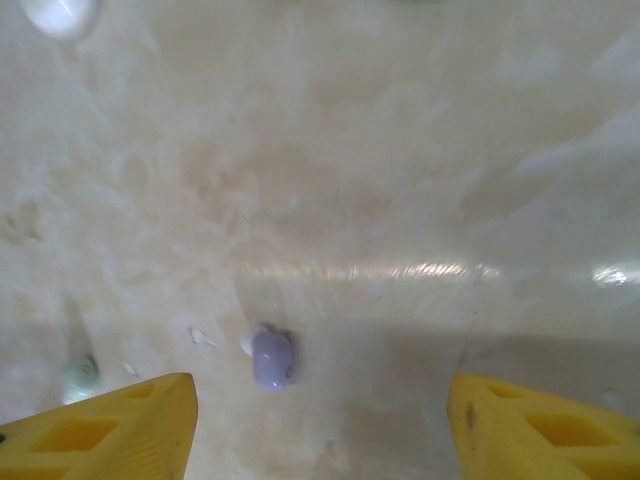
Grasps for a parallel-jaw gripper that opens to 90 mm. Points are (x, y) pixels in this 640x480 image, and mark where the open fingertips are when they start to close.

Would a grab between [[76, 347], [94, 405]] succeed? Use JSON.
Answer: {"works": true}

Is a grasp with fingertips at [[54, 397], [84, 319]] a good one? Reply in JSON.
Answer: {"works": false, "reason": "slips"}

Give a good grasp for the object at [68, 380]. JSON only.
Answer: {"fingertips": [[69, 354], [104, 400]]}

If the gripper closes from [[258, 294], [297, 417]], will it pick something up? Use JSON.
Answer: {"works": true}

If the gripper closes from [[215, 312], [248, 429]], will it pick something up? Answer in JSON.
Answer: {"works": false, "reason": "misses"}

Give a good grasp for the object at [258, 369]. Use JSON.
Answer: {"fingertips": [[245, 380], [304, 318]]}

